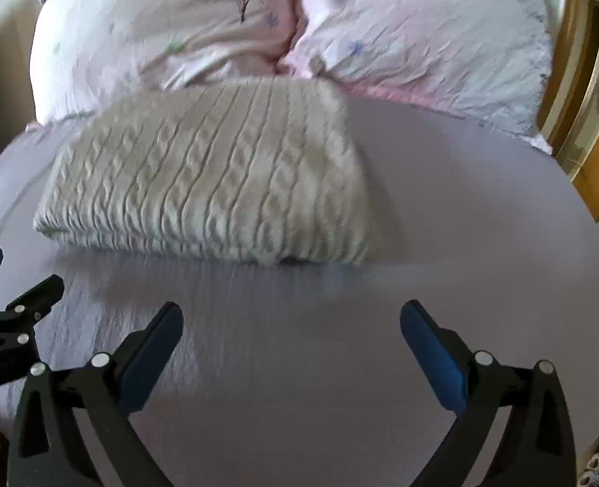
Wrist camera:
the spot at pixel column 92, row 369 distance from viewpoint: 5.5 cm
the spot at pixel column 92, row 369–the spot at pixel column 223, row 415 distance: 8.5 cm
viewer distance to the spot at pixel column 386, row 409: 12.1 cm
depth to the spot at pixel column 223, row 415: 11.6 cm
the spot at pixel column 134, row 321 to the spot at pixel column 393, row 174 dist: 24.3 cm
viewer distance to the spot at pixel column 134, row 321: 14.0 cm
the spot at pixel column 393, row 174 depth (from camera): 23.0 cm
